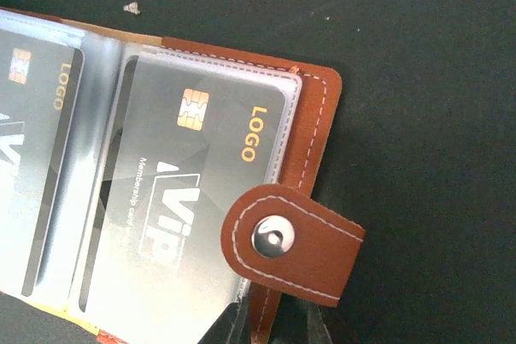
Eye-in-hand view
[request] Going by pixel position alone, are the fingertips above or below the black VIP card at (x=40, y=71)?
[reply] below
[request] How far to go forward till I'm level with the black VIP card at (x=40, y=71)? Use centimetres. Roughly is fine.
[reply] 4 cm
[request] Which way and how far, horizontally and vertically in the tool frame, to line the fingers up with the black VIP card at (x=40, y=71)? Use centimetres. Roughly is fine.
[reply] 8 cm to the left / 6 cm up
